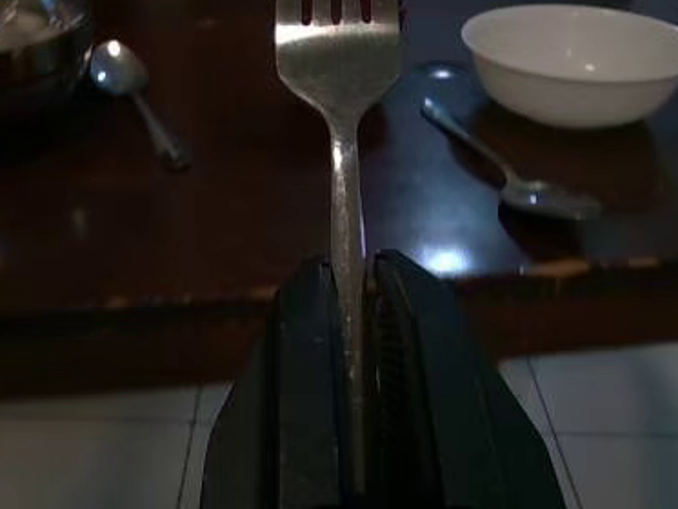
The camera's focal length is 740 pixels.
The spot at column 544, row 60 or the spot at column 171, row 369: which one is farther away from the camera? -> The spot at column 544, row 60.
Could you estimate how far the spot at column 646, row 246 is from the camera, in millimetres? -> About 394mm.
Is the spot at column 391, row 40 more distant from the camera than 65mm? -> Yep.
